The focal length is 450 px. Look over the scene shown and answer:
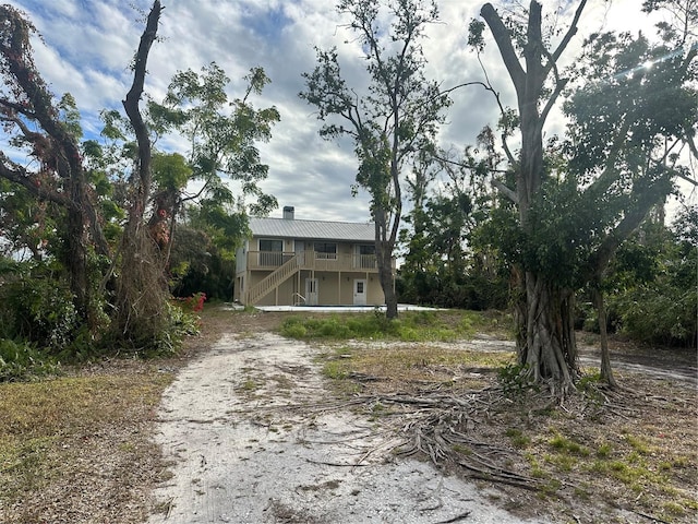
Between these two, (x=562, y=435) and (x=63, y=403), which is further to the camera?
(x=63, y=403)

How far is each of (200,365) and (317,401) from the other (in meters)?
3.68

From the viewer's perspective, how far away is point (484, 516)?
290 cm

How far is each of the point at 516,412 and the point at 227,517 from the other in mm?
3700

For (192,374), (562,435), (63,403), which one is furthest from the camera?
(192,374)

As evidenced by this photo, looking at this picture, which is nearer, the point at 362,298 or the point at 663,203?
the point at 663,203

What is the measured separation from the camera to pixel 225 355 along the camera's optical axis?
970 cm

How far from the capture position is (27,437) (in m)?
4.21

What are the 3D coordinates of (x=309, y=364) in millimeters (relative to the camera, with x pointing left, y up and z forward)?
(772, -1978, 8711)

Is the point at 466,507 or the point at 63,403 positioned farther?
the point at 63,403

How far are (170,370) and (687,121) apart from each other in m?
8.70

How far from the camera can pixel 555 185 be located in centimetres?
634

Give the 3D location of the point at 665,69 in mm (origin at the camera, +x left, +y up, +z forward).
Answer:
(-4183, 2541, 5930)

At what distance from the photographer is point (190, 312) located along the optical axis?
589 inches

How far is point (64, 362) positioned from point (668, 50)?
10.8 m

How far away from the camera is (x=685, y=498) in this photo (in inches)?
125

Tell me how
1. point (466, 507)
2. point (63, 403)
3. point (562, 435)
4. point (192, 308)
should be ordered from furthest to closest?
point (192, 308)
point (63, 403)
point (562, 435)
point (466, 507)

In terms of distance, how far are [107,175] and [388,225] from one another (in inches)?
426

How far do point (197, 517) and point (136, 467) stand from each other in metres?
1.08

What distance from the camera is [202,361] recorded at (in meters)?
8.91

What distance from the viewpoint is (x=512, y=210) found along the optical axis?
7887mm

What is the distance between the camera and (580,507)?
9.91ft

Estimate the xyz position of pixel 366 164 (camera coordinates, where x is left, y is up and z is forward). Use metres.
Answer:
(-0.54, 2.91, 13.38)
